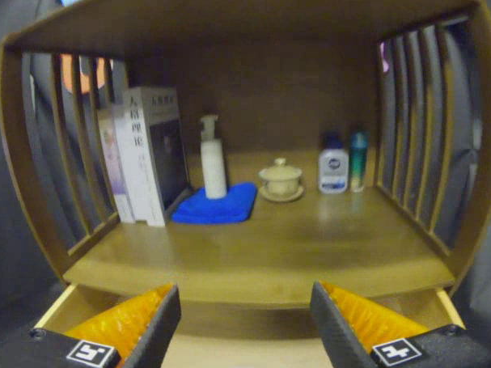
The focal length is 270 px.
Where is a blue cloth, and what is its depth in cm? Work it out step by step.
Pixel: (203, 210)
Edge pixels: (175, 210), (254, 201)
Size in the image = sqrt((254 - 175)^2 + (210 - 201)^2) = 80 px
Physical size: about 14.5 cm
Depth = focal length * physical size / size in the image = 270 * 14.5 / 80 = 48.9 cm
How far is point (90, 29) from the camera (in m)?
0.236
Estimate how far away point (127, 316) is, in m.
0.100
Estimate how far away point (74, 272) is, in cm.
30.8
